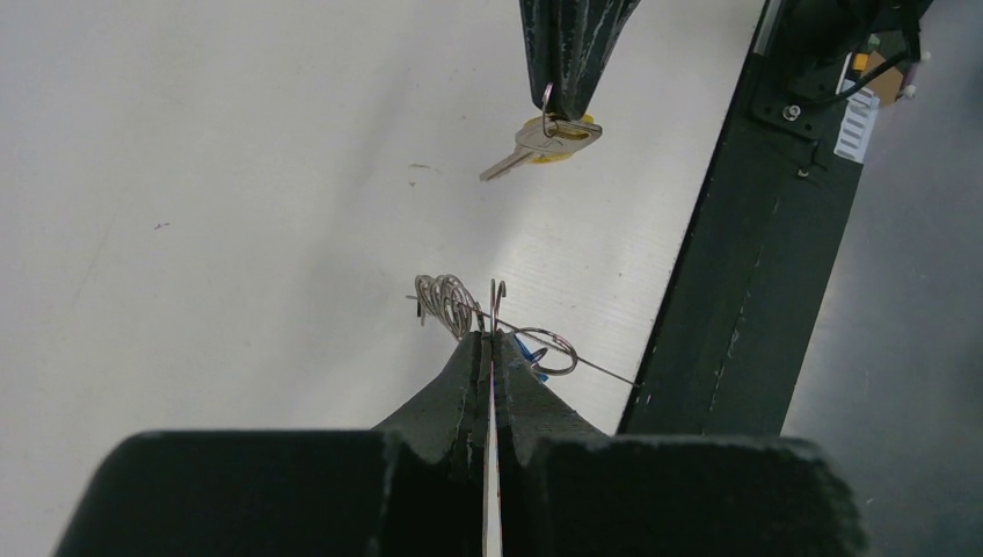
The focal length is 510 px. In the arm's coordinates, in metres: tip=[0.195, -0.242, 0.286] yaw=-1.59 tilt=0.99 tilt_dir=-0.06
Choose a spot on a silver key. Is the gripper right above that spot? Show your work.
Silver key: at (568, 139)
Going straight down, the gripper lands at: (476, 341)
Gap right in the picture ≈ 0.022 m
Gap up in the picture ≈ 0.062 m
Picture right, in the arm's axes = (cos(yaw), sin(yaw)) = (cos(-1.59), sin(-1.59)) = (-0.019, -1.000)
Picture up, in the arm's axes = (-sin(yaw), cos(yaw)) = (1.000, -0.019)
Move = gap right × picture right + gap up × picture up = 0.022 × (-0.019, -1.000) + 0.062 × (1.000, -0.019) = (0.062, -0.023) m
Goal = tip + move = (0.195, -0.242) + (0.062, -0.023) = (0.257, -0.265) m
Length of the move = √(0.062² + (-0.023)²) = 0.066 m
Lined up (within 0.02 m)? 0.066 ≥ 0.02, so no
